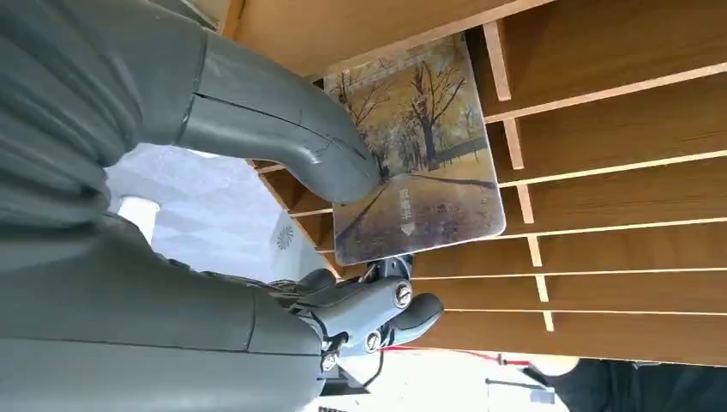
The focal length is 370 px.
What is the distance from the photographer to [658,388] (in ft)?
2.210

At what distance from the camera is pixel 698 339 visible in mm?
173

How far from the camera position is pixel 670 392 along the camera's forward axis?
665 millimetres

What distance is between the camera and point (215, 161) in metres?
2.096

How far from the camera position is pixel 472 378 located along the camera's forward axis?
472.2 cm
